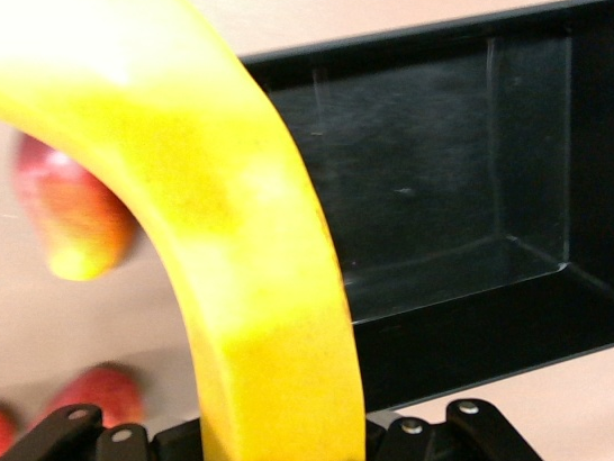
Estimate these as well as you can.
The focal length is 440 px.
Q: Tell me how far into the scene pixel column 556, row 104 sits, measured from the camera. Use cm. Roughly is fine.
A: Around 35 cm.
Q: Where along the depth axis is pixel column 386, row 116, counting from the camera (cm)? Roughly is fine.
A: Estimated at 33 cm.
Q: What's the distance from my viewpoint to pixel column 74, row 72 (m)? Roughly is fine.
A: Around 0.07 m.
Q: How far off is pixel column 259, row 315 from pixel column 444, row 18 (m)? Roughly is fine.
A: Somewhere around 0.31 m.
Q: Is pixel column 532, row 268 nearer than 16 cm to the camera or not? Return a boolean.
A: false
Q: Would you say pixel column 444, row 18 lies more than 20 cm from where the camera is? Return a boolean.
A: true
